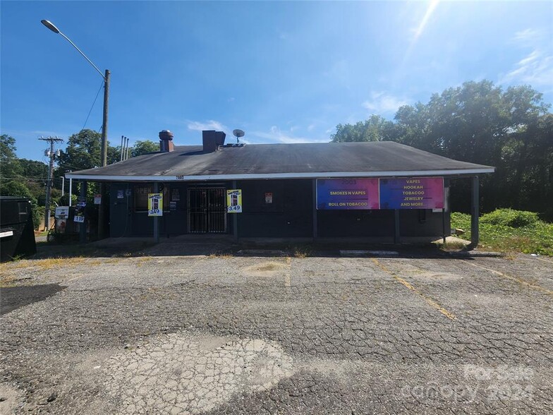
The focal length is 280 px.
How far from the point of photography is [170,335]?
3.24 meters

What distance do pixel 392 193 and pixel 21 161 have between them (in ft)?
276

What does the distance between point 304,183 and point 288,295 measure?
7027 millimetres

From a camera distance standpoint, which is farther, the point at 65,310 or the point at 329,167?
the point at 329,167

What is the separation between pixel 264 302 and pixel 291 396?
2.04 metres

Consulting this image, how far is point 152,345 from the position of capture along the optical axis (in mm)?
3025

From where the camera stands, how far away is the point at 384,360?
273 centimetres

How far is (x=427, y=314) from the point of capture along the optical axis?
12.4 ft

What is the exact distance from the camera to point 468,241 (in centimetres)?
1003

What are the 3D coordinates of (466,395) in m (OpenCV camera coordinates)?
(1.52, 1.50, 2.25)

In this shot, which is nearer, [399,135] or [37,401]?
[37,401]

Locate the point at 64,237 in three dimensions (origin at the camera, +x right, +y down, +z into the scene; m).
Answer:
(-8.11, 1.15, 10.74)

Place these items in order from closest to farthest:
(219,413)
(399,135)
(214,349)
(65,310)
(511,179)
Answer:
(219,413) → (214,349) → (65,310) → (511,179) → (399,135)

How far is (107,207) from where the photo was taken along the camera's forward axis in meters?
12.0

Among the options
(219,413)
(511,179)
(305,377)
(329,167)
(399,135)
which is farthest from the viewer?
(399,135)

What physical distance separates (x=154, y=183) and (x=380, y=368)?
9.31 meters

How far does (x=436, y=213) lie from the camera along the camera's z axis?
11141 millimetres

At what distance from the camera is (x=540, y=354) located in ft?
9.23

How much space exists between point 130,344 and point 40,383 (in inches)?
30.3

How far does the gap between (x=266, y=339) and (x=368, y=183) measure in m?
7.50

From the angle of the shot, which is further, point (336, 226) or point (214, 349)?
point (336, 226)

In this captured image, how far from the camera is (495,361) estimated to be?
2.68m

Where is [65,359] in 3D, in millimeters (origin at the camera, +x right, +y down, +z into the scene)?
(-2101, 1512, 2793)
